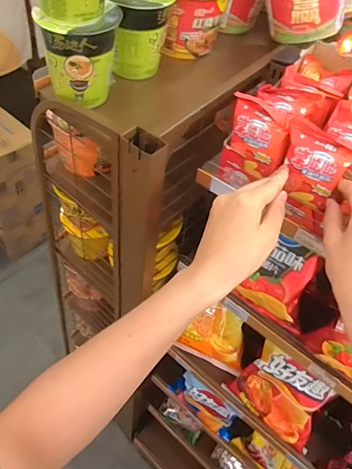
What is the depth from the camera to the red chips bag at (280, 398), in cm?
69.4
